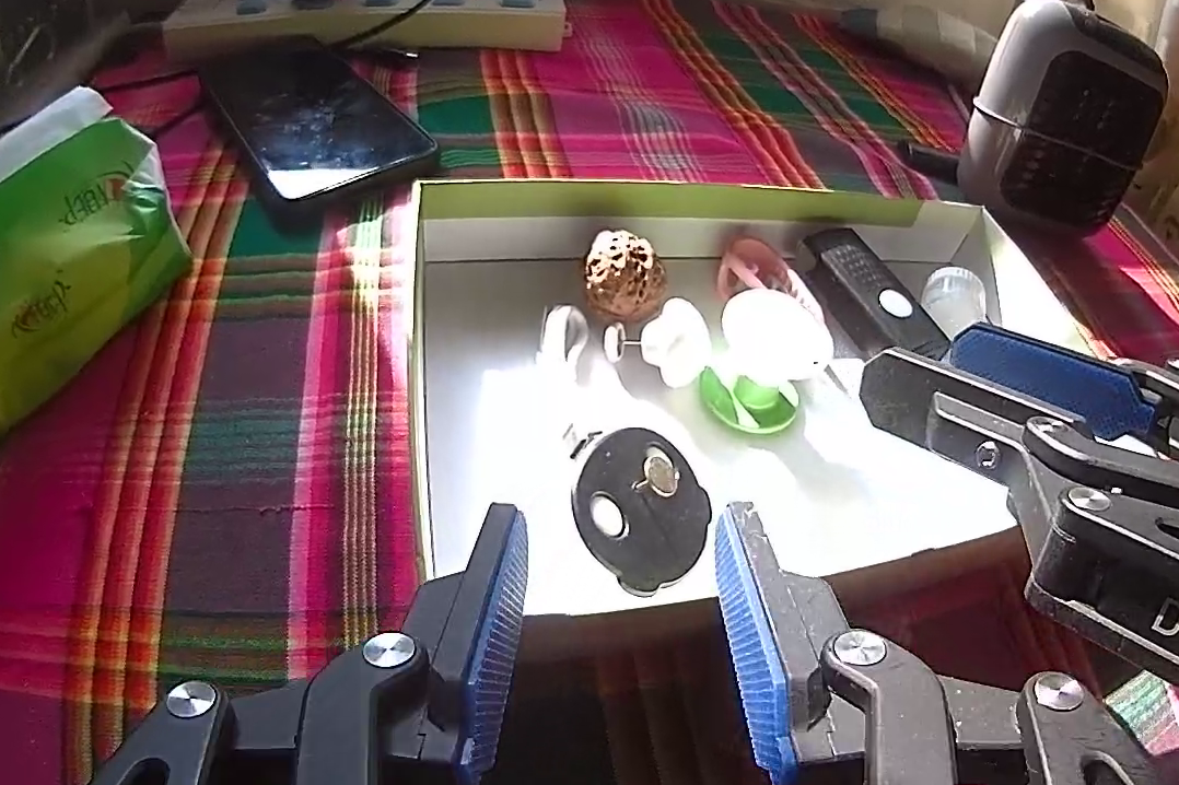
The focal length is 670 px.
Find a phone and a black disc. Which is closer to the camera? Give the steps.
Phone: pixel (320, 136), depth ≈ 26.6 cm
Black disc: pixel (635, 471), depth ≈ 16.7 cm
Depths: 16.7 < 26.6
Closer: black disc
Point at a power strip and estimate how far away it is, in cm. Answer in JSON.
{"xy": [509, 12], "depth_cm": 35.6}
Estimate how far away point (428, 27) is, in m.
0.350
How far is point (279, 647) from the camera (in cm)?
14.0
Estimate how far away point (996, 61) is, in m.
0.292
